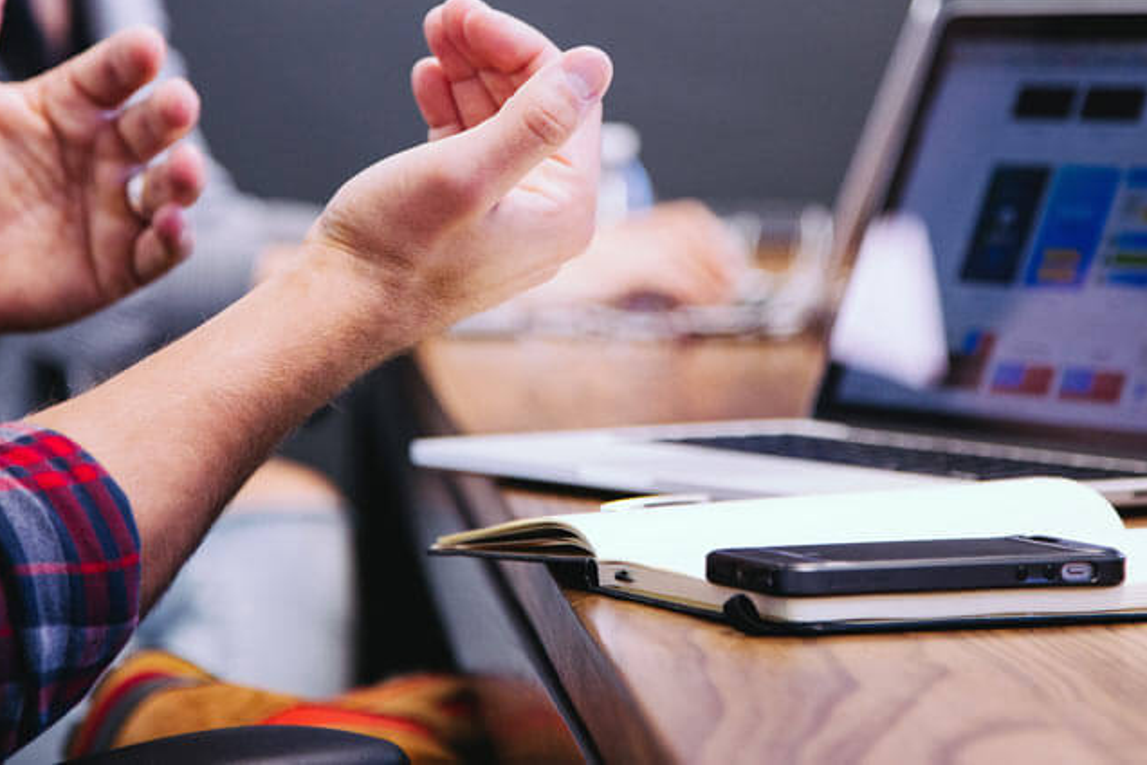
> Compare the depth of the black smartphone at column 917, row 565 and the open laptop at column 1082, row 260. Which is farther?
Probably the open laptop.
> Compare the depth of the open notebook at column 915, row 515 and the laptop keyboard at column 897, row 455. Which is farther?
Probably the laptop keyboard.
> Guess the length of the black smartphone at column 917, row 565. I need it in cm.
I'd put the black smartphone at column 917, row 565 at 11.9 cm.
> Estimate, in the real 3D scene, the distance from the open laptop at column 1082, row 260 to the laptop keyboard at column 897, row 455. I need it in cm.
That's roughly 11.4 cm.
